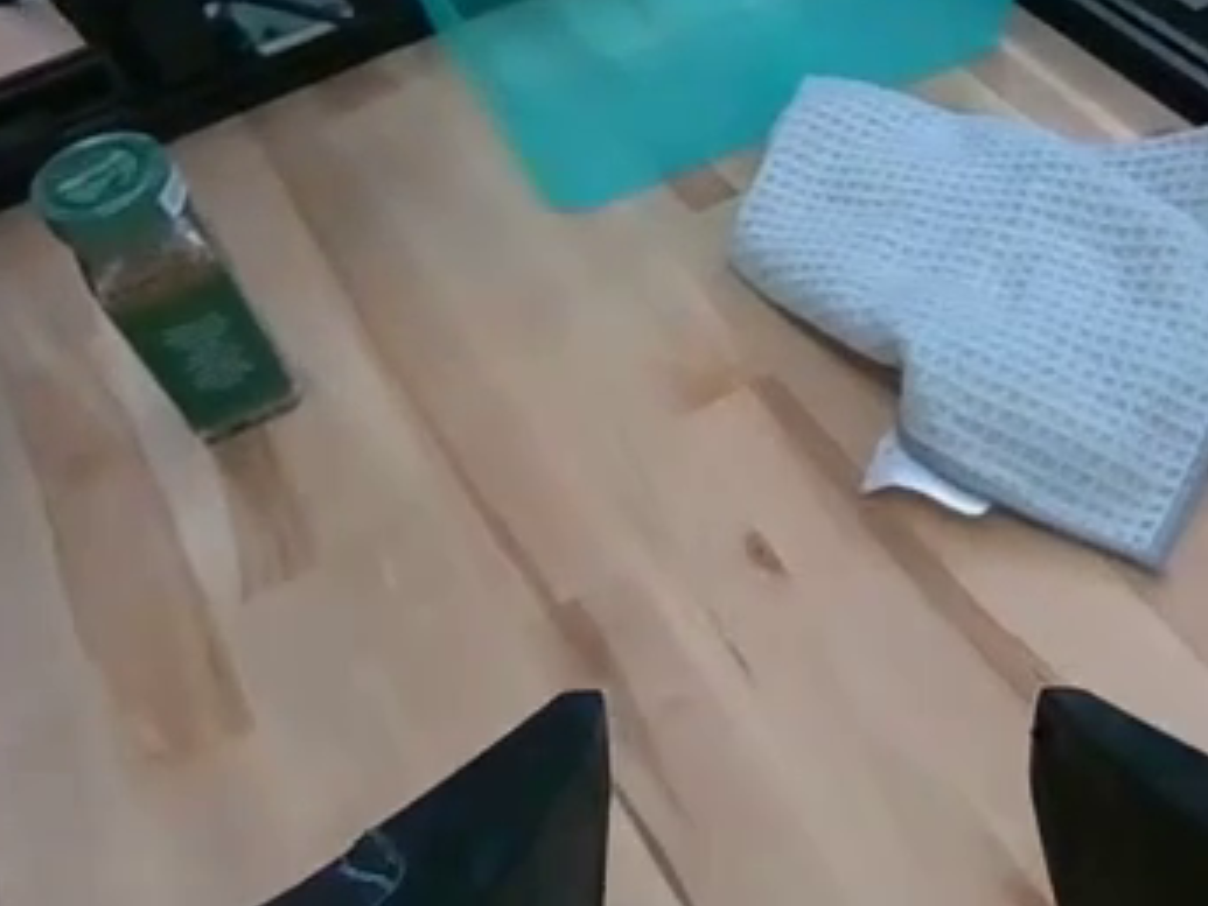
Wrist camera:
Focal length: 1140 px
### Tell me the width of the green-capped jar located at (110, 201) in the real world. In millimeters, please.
Around 44 millimeters across.

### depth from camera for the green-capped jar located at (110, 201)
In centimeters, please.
I'd estimate 36.0 centimeters.

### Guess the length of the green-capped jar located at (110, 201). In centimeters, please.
Looks like 11.1 centimeters.

